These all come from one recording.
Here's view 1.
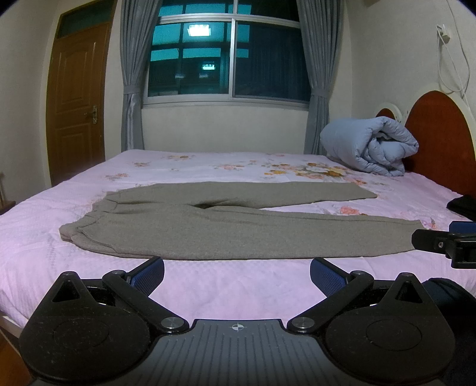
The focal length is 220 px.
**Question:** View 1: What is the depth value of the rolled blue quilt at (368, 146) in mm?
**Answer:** 1003 mm

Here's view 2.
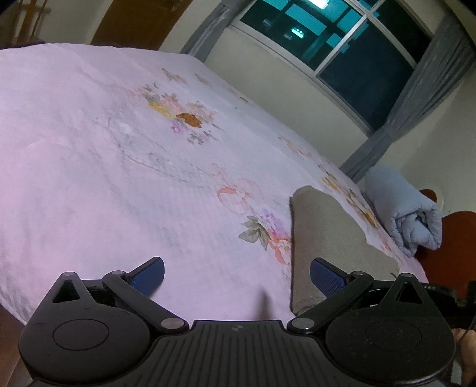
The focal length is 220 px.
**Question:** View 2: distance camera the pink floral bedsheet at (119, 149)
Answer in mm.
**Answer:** 223 mm

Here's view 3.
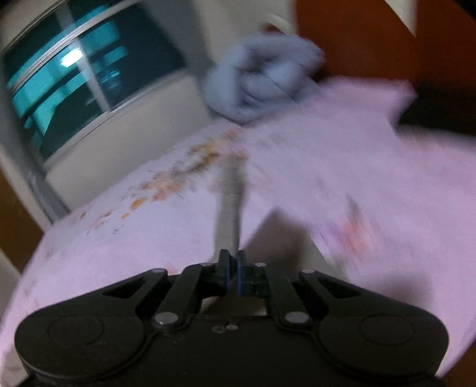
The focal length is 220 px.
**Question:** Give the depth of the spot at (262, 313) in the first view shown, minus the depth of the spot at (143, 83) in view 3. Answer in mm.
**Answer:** -1236 mm

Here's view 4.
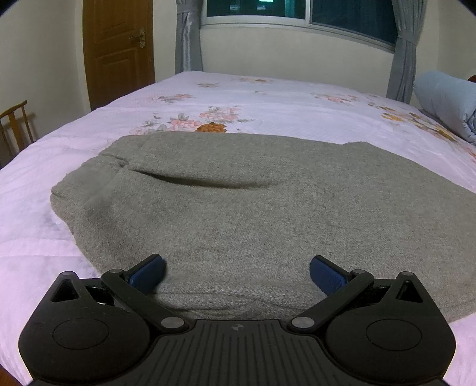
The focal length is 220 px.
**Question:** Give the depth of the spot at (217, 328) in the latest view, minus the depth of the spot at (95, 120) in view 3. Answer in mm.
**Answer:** -1370 mm

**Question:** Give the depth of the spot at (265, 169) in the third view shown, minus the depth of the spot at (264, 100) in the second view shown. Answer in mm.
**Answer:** -1137 mm

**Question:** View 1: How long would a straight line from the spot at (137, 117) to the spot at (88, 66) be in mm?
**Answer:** 875 mm

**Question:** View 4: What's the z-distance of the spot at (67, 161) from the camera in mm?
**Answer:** 262 mm

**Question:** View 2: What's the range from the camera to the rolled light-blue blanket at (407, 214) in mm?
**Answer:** 904 mm

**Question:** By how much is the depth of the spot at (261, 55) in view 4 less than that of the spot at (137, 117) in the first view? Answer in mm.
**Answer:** 315 mm

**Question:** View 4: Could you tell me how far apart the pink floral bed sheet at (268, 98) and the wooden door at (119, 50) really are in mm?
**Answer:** 1750 mm

